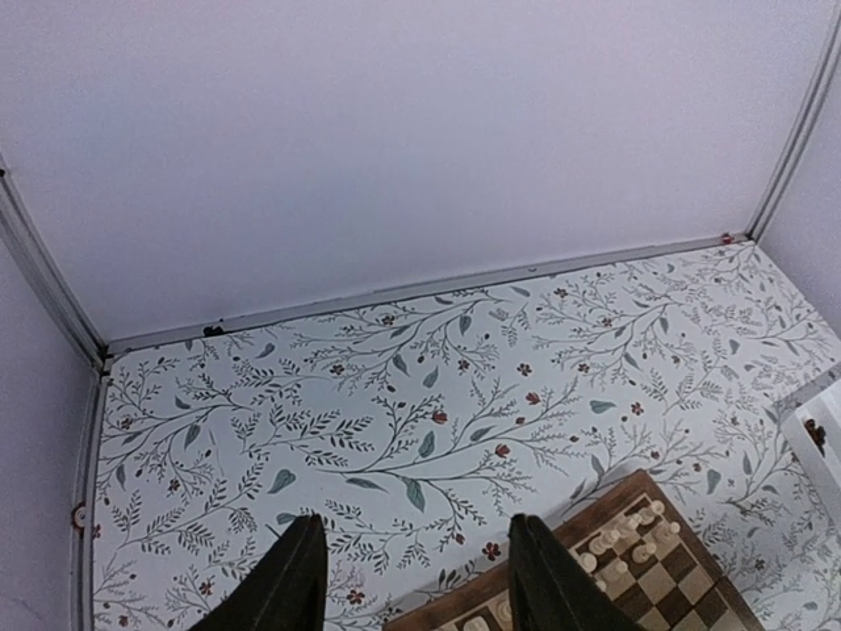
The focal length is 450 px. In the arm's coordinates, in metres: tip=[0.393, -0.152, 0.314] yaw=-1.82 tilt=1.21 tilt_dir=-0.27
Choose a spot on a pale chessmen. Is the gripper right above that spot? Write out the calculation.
Pale chessmen: at (640, 555)
Where the gripper would land: (404, 620)
Offset right in the picture: about 0.209 m
Offset up in the picture: about 0.039 m
Picture right, in the arm's axes = (cos(yaw), sin(yaw)) = (cos(-1.82), sin(-1.82)) = (-0.247, -0.969)
Picture up, in the arm's axes = (-sin(yaw), cos(yaw)) = (0.969, -0.247)
Move = offset right * picture right + offset up * picture up = 0.209 * (-0.247, -0.969) + 0.039 * (0.969, -0.247) = (-0.014, -0.212) m
New position = tip + move = (0.393, -0.152) + (-0.014, -0.212) = (0.379, -0.364) m
Length of the move = sqrt((-0.014)^2 + (-0.212)^2) = 0.212 m
Lined up (within 0.02 m)? 0.212 >= 0.02, so no
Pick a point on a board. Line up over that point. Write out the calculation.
Board: at (678, 590)
Where the gripper would land: (404, 620)
Offset right in the picture: about 0.244 m
Offset up in the picture: about -0.003 m
Picture right, in the arm's axes = (cos(yaw), sin(yaw)) = (cos(-1.82), sin(-1.82)) = (-0.247, -0.969)
Picture up, in the arm's axes = (-sin(yaw), cos(yaw)) = (0.969, -0.247)
Move = offset right * picture right + offset up * picture up = 0.244 * (-0.247, -0.969) + (-0.003) * (0.969, -0.247) = (-0.063, -0.236) m
New position = tip + move = (0.393, -0.152) + (-0.063, -0.236) = (0.330, -0.388) m
Length of the move = sqrt((-0.063)^2 + (-0.236)^2) = 0.244 m
Already lined up (within 0.02 m)? 0.244 >= 0.02, so no
